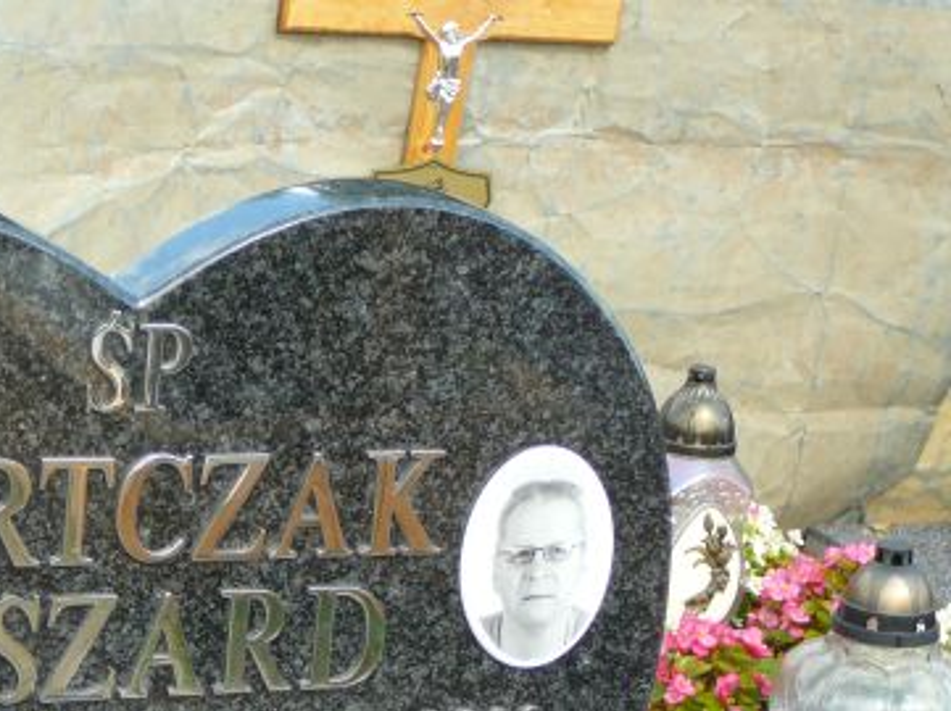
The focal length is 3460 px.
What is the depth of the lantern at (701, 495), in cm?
395.2
